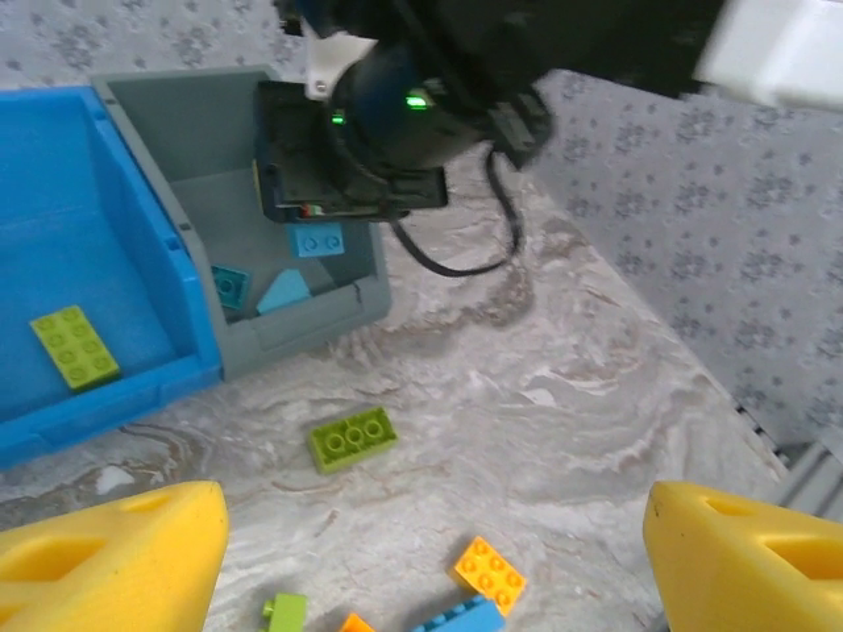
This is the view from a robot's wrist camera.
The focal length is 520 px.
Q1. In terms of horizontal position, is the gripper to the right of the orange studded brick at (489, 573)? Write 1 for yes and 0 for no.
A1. 0

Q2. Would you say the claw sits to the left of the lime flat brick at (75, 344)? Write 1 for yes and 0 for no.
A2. 0

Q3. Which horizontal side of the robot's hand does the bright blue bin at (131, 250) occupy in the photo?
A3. left

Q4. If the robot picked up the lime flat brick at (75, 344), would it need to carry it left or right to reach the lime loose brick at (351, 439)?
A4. right

